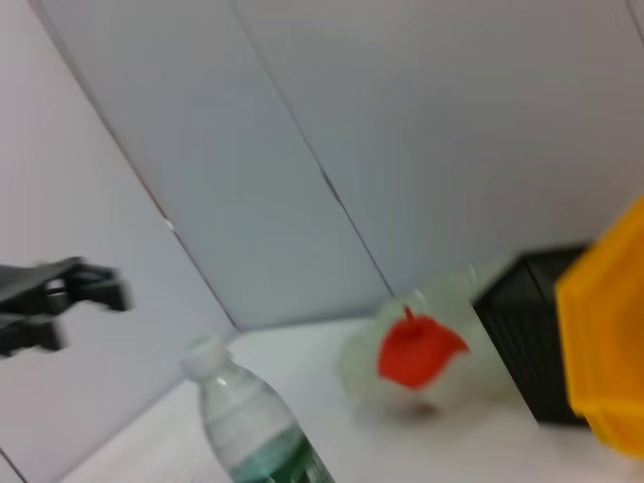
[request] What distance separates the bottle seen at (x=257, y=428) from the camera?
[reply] 42.0 centimeters
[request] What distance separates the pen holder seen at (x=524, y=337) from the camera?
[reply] 40.4 centimeters
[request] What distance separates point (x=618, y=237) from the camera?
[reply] 38.4 centimeters
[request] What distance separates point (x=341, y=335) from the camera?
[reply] 82.5 centimeters
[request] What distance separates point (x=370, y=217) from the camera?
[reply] 77.1 centimeters
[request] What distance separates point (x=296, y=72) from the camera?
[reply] 72.2 centimeters
